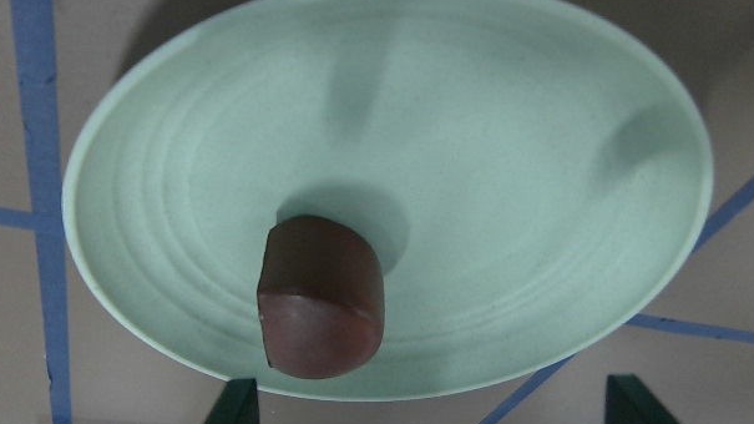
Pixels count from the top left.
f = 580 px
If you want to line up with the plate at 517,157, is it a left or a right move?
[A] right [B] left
[A] right

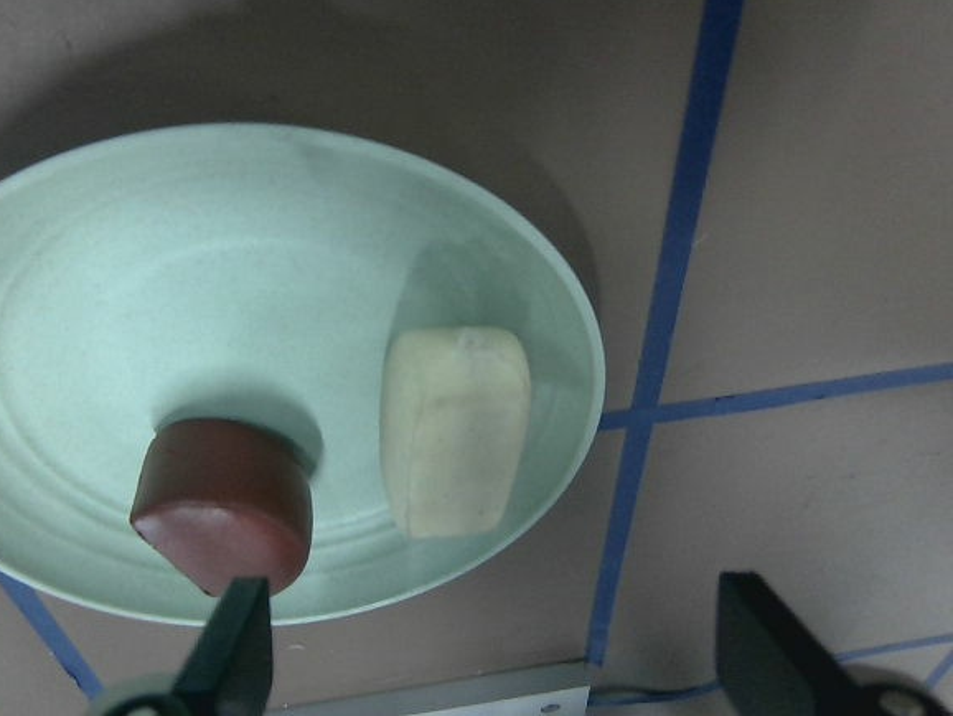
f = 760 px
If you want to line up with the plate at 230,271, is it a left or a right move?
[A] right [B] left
[B] left

